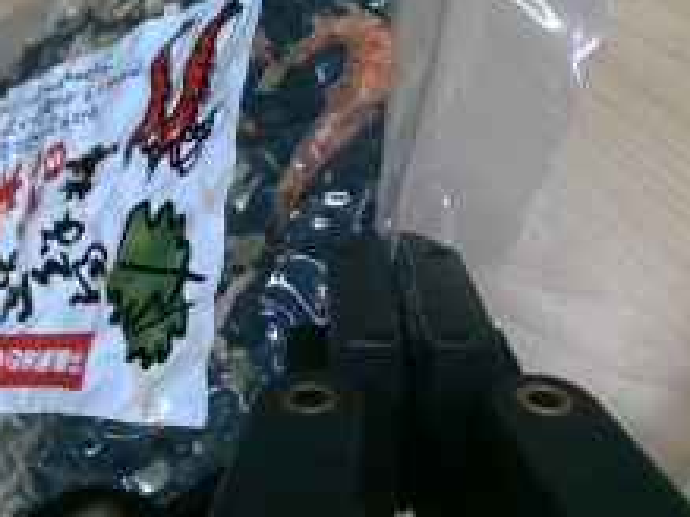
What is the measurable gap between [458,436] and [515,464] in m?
0.015

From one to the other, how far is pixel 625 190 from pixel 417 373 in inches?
6.73

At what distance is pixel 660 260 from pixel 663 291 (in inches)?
0.41

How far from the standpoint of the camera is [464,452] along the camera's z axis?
0.263 ft

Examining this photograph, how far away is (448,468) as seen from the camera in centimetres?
8.1

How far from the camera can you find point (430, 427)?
80mm

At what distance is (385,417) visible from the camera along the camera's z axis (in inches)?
3.16

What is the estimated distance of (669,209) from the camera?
224mm

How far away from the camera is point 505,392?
0.241ft

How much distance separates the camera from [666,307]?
0.213m

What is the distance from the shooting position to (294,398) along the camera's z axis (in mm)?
73

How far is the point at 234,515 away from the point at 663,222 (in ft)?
0.669

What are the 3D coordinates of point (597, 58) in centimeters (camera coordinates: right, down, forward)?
(8.9, -7.1, 24.5)

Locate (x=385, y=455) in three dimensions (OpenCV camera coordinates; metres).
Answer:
(0.005, 0.023, 0.081)

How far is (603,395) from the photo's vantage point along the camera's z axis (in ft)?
0.673

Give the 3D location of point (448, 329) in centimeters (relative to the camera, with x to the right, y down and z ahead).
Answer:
(1.2, 0.8, 8.1)
